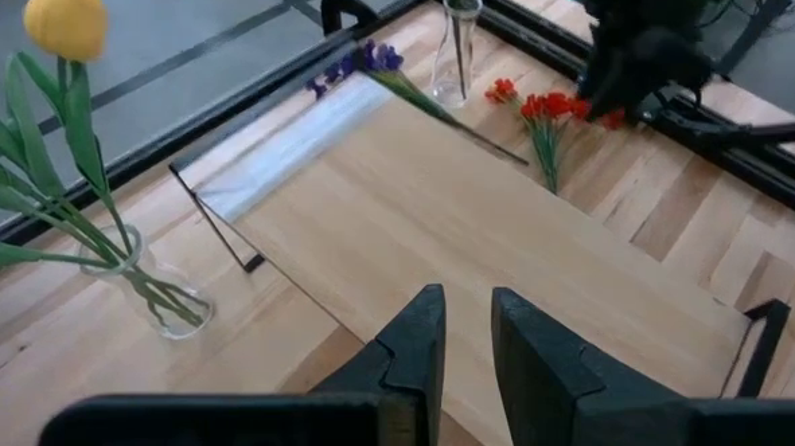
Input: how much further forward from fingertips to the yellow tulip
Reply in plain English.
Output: The forward offset of the yellow tulip from the gripper's fingertips along the gripper's pointing direction is 15.0cm.
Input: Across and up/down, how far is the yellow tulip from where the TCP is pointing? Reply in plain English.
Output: To point right at the yellow tulip, I need to shift 20.0cm left and 8.8cm up.
